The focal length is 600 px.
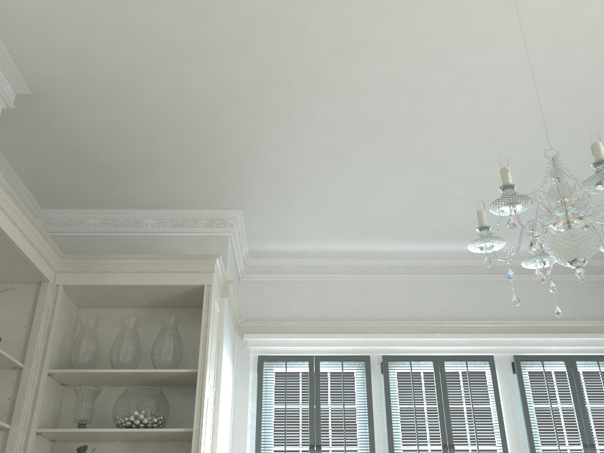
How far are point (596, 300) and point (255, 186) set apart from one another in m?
2.99

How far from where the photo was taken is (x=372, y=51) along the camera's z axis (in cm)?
293

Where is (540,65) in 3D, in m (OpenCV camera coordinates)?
(1.19, -0.81, 3.02)

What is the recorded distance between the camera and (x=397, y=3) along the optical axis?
2.68 metres

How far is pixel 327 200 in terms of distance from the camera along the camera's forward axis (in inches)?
164

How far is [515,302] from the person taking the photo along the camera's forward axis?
188cm

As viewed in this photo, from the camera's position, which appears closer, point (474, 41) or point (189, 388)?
point (474, 41)

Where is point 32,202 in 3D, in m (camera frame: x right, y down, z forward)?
(-1.85, -0.16, 4.14)

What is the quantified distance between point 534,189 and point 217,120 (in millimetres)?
2157

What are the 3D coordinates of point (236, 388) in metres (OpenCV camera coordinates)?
(-0.49, 1.22, 4.55)

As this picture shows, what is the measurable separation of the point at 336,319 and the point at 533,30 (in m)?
2.71

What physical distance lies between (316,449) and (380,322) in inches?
42.7

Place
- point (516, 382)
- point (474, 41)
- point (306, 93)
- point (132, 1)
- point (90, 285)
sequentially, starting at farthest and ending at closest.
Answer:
1. point (516, 382)
2. point (90, 285)
3. point (306, 93)
4. point (474, 41)
5. point (132, 1)

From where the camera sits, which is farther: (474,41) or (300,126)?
(300,126)

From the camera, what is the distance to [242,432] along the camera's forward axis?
173 inches

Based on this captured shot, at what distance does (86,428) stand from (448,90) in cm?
267

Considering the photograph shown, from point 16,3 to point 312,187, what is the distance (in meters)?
2.02

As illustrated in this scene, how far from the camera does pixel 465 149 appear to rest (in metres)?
3.64

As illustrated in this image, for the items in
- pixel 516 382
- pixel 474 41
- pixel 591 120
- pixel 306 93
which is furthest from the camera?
pixel 516 382

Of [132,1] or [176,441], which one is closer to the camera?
[132,1]

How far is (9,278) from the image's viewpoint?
3.57 meters

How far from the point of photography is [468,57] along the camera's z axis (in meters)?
2.97

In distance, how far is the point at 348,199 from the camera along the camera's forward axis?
4.16 metres
